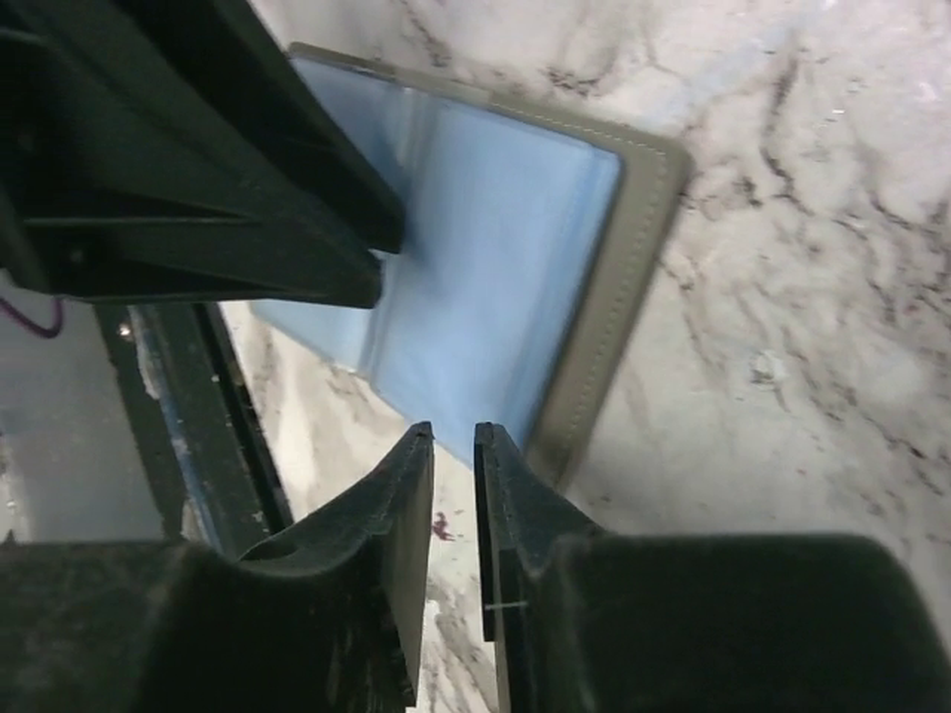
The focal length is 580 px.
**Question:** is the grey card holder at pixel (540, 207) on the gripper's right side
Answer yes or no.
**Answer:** Yes

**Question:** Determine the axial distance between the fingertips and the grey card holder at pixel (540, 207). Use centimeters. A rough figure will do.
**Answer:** Approximately 5 cm

